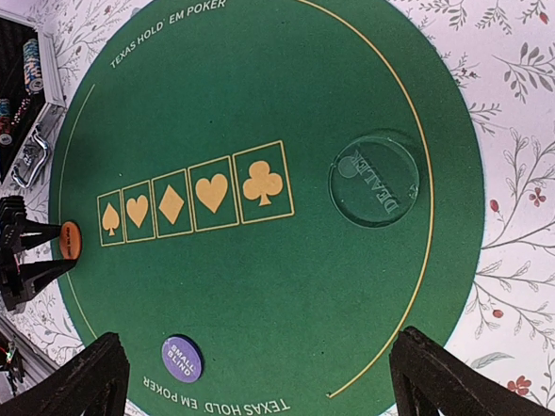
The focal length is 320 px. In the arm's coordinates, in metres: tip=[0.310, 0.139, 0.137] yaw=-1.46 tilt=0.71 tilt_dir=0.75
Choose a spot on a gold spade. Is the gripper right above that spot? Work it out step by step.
Gold spade: pixel (109, 217)
Where the gripper would land: (344, 283)
Error right in the image ≈ -0.240 m
Error up in the image ≈ 0.050 m
Image right, in the arm's axes = (cos(yaw), sin(yaw)) = (cos(-1.46), sin(-1.46)) = (0.111, -0.994)
Image up, in the arm's axes = (-sin(yaw), cos(yaw)) = (0.994, 0.111)
Move = error right × image right + error up × image up = -0.240 × (0.111, -0.994) + 0.050 × (0.994, 0.111) = (0.023, 0.244) m
Target = tip + move = (0.310, 0.139) + (0.023, 0.244) = (0.333, 0.383) m
Length of the move = √(0.023² + 0.244²) = 0.245 m
Lined up (within 0.02 m)? 0.245 ≥ 0.02, so no
